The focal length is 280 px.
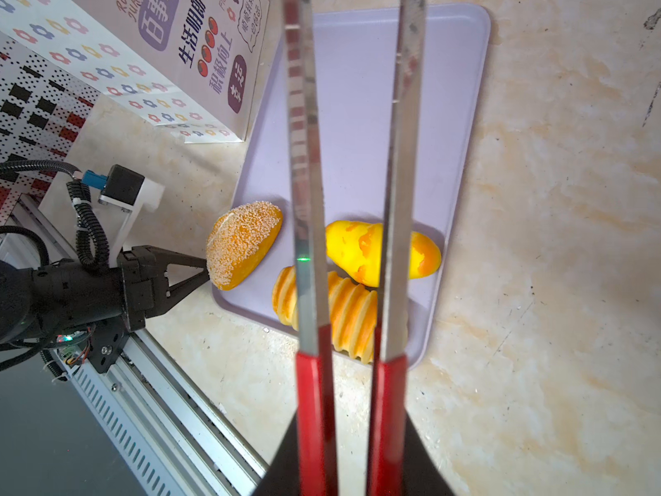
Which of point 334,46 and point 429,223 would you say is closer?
point 429,223

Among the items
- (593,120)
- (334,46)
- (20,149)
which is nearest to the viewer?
(593,120)

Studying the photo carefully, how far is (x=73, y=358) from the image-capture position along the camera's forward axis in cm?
44.4

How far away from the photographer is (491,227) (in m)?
0.26

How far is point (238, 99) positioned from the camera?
0.38 meters

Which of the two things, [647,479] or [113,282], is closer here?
[647,479]

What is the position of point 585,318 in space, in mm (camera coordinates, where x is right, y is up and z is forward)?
(219, -56, 223)

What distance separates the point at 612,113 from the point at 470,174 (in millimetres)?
132

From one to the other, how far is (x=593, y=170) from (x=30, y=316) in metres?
0.51

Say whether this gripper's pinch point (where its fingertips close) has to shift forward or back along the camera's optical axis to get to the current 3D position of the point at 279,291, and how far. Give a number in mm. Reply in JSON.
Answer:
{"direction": "forward", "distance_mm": 194}

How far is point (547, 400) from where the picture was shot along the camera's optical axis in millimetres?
226

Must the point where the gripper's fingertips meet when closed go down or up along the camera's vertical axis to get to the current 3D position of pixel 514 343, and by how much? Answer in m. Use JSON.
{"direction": "down", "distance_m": 0.032}

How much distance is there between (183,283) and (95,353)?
0.20 meters

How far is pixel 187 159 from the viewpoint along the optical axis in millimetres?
434

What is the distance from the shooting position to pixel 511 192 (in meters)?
0.26

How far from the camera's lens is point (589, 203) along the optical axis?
0.767 feet

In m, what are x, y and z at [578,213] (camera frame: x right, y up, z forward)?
(0.225, 0.029, 0.236)

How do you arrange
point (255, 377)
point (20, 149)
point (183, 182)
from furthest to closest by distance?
1. point (20, 149)
2. point (183, 182)
3. point (255, 377)

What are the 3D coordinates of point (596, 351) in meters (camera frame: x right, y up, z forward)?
(0.223, -0.081, 0.218)

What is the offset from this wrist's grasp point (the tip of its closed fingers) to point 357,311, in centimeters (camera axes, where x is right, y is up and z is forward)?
(2.1, -0.6, 16.3)

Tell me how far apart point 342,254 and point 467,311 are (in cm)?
13.0

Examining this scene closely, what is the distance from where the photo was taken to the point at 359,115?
0.33 meters

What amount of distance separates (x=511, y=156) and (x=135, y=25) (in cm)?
36.6

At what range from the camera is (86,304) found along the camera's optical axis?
0.906 ft

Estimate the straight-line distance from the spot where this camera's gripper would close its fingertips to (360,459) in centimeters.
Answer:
23.5

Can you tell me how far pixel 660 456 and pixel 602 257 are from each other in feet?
0.47
